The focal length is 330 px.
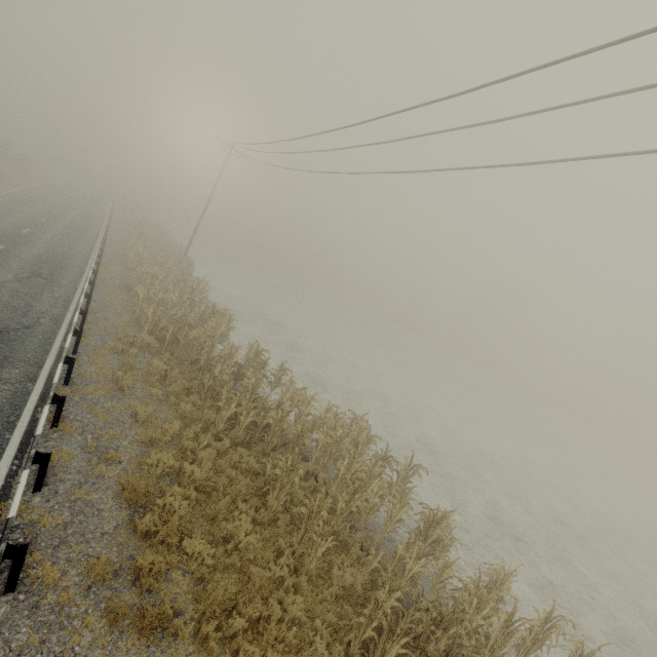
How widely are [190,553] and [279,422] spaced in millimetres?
4793

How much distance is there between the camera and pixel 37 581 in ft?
17.4

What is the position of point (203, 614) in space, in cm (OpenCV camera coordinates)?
(-220, 505, 580)

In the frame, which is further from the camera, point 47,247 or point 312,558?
point 47,247

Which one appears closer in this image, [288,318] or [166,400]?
[166,400]

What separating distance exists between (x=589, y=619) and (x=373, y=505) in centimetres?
833

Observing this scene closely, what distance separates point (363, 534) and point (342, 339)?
86.6 ft

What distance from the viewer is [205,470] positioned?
27.6 feet

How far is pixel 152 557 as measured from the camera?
5.75 meters

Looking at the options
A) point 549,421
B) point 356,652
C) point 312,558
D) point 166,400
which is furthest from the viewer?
point 549,421

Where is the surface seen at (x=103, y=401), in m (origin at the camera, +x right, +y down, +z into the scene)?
(-6.75, 2.20, 9.84)

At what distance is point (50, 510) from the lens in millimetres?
6406

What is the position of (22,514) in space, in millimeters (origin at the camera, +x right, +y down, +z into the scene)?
(-5659, 3441, 6066)

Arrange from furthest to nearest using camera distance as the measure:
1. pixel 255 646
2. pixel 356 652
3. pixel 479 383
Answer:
pixel 479 383, pixel 356 652, pixel 255 646

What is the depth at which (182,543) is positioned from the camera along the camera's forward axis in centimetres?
693

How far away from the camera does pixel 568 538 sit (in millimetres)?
14867

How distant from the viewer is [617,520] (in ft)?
64.2

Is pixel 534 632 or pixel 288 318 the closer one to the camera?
pixel 534 632
